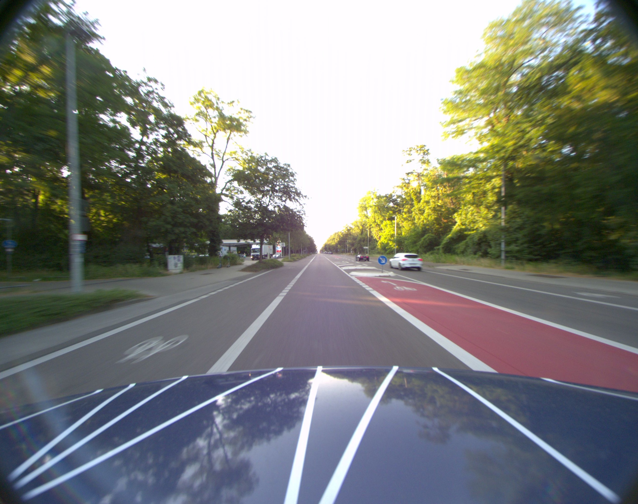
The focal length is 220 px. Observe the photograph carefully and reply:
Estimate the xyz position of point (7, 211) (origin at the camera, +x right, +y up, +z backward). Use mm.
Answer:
(-33113, 4504, -23676)

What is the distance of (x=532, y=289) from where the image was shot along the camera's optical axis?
9.48 m

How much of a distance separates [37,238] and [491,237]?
4324 cm

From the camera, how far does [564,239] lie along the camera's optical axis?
1284 centimetres

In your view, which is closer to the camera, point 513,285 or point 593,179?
point 593,179

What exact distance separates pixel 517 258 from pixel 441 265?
267 inches

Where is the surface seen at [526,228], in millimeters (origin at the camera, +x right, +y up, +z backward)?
(16828, 2115, -18302)

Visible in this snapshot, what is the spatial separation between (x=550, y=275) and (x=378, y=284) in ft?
35.9

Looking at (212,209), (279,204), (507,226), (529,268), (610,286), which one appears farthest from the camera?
(279,204)

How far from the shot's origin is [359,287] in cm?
1005

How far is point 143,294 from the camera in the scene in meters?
9.82

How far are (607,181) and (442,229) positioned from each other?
28846mm

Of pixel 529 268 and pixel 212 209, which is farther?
pixel 212 209

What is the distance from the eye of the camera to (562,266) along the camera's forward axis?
14555 millimetres

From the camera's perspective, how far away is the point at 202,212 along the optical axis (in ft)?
64.5

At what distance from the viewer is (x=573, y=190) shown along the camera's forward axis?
949 cm

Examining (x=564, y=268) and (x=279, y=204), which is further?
(x=279, y=204)

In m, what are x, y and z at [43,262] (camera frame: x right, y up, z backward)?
(-24.86, -0.70, -20.09)

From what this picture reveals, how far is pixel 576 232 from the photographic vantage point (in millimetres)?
14271

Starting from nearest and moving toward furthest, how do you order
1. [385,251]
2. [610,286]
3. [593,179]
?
1. [593,179]
2. [610,286]
3. [385,251]

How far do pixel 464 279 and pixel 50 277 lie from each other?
27746mm

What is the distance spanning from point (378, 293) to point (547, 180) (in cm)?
1090

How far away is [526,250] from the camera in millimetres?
15950
